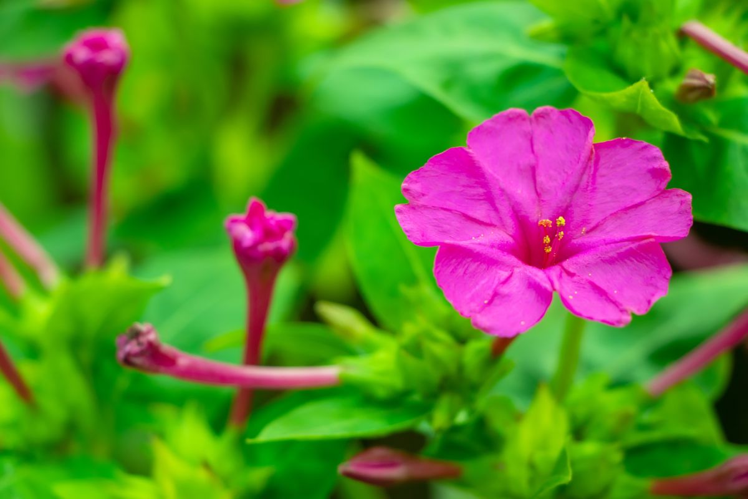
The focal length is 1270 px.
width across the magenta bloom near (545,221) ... 2.9 cm.
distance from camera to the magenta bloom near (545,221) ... 13.1 cm.
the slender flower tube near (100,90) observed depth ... 15.6 cm.
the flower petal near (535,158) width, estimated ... 1.2 cm.
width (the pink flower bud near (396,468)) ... 0.4 cm.
